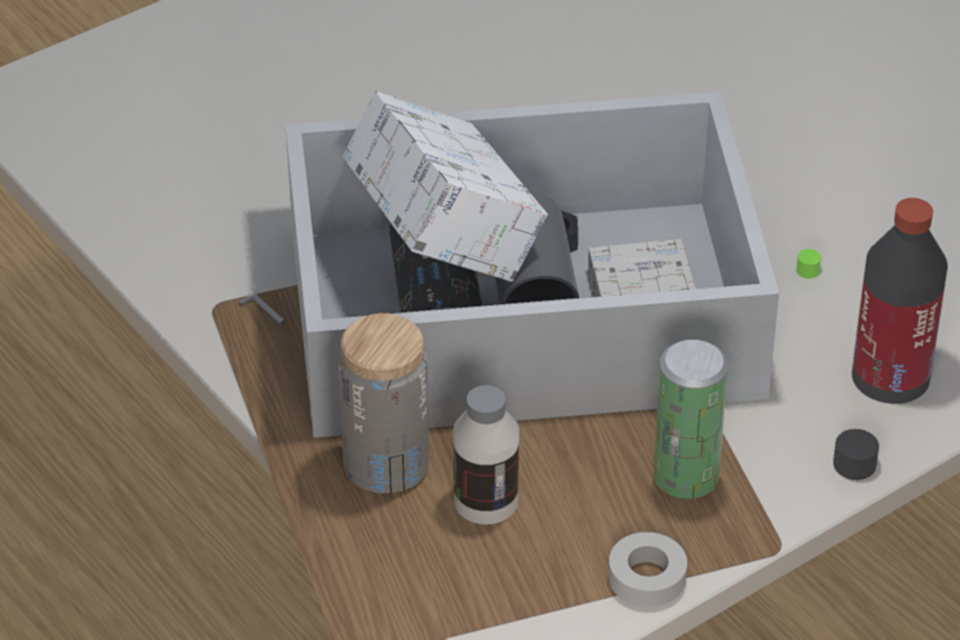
Which is the more faraway one, the box near (444, 187) or the point at (839, 555)? Answer: point at (839, 555)
Which is the more faraway one, the point at (648, 551) or the point at (703, 636)? Answer: point at (703, 636)
I'd like the distance from the camera to the bottle near (900, 308). (in meters) Just the number. Answer: 2.22
Work out how far the cap near (856, 454) is from the box near (444, 187). (in meters) Just the number. Answer: 0.40
How far would I have to move to get from the point at (621, 126) to the bottle near (900, 308) in a straight line in meters? Just the number. Answer: 0.32
What's the depth to the cap near (856, 454) in meters? Just the number. Answer: 2.22
